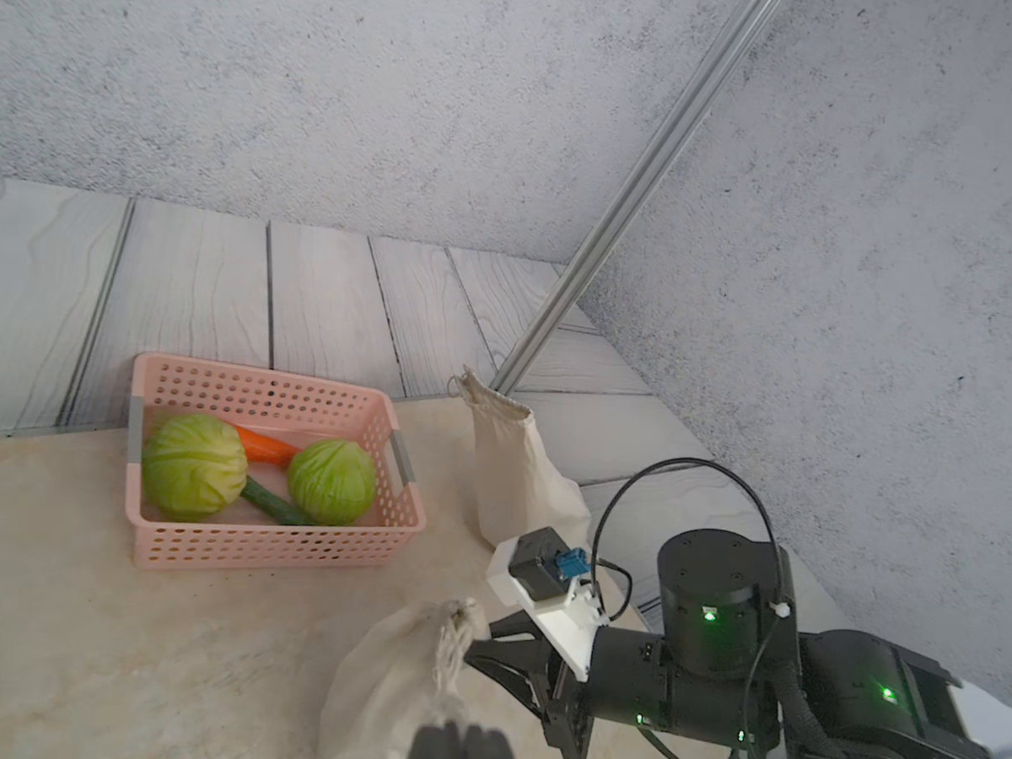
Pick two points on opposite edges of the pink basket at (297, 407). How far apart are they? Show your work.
True span ≈ 21.1 cm
Edges: (275, 371), (275, 566)
Span in the image = 566 - 371 = 195 px
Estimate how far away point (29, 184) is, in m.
0.45
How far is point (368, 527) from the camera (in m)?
0.58
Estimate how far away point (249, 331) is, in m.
0.65
